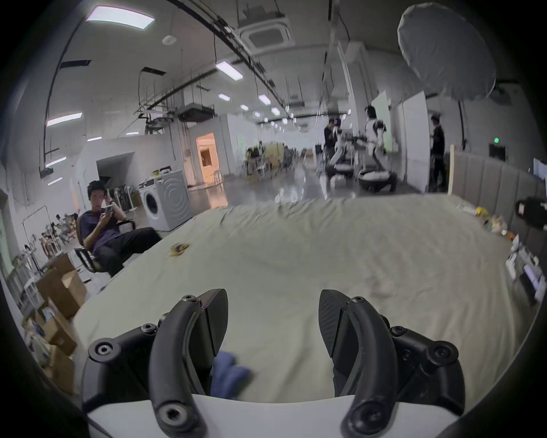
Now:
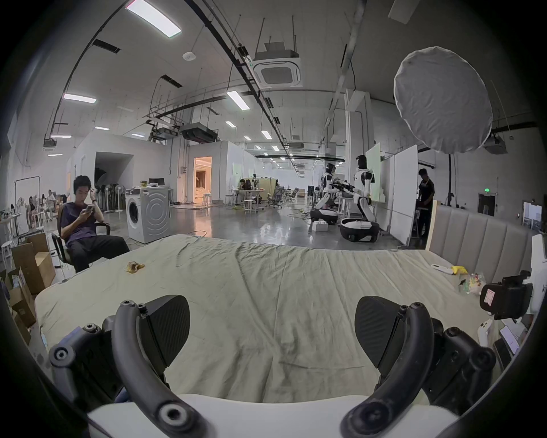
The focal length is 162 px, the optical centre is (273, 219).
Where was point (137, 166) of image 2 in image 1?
[140, 162]
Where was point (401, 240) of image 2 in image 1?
[420, 189]
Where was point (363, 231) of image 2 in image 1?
[382, 181]
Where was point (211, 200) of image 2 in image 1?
[221, 176]
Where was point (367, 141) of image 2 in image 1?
[370, 91]
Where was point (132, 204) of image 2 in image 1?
[149, 195]
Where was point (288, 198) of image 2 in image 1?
[297, 160]
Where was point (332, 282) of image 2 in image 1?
[379, 223]
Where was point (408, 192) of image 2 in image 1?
[422, 140]
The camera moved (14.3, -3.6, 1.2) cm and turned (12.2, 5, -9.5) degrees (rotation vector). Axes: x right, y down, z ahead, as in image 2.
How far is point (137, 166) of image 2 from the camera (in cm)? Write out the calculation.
Same point in image 1: (140, 162)
Lens distortion: too large to triangulate
Estimated depth ≈ 494.8 cm
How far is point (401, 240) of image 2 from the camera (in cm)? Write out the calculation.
Same point in image 1: (420, 189)
Lens distortion: too large to triangulate
Estimated depth ≈ 236.5 cm
